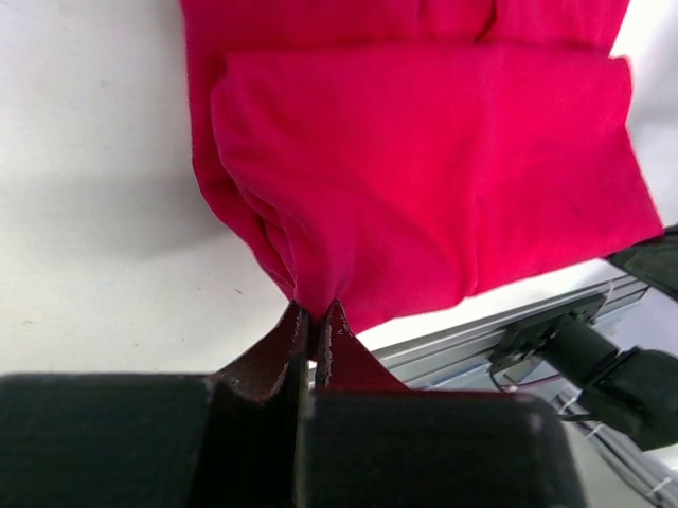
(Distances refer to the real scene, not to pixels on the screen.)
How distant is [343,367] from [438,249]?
10.1 cm

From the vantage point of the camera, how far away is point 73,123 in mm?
124

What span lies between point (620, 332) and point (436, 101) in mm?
711

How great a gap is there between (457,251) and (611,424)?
352 mm

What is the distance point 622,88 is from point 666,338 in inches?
23.67

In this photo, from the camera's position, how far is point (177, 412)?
3.2 centimetres

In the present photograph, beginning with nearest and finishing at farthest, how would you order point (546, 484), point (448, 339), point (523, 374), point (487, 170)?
1. point (546, 484)
2. point (487, 170)
3. point (448, 339)
4. point (523, 374)

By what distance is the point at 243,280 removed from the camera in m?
0.197

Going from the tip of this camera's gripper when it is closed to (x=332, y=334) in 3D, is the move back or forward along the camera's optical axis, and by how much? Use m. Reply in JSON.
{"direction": "back", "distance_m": 0.046}

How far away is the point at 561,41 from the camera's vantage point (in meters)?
0.201

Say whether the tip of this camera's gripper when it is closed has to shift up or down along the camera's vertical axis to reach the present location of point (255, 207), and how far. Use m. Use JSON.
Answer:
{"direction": "up", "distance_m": 0.034}

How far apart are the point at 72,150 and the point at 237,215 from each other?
0.055 metres

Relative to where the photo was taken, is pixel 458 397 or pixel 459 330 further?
pixel 459 330

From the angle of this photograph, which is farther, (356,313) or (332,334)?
(356,313)

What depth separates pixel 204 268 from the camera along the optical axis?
0.181 m

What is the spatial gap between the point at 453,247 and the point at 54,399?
0.164 m

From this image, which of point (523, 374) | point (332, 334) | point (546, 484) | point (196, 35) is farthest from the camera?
point (523, 374)

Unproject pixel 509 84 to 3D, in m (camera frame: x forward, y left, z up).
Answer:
(0.186, -0.078, 0.078)

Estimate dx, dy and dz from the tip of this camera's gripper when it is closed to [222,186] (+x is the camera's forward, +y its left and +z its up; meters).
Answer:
(0.000, 0.035, 0.043)

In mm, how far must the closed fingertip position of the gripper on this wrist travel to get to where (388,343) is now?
172

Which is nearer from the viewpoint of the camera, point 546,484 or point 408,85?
point 546,484

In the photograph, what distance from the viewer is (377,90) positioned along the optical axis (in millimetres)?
153

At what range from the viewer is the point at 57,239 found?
141 mm

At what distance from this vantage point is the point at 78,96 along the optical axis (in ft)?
0.398

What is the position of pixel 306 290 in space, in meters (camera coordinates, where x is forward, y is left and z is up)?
(0.133, 0.010, -0.011)

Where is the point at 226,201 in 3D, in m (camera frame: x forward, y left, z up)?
(0.151, 0.041, 0.020)

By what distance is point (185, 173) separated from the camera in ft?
0.499
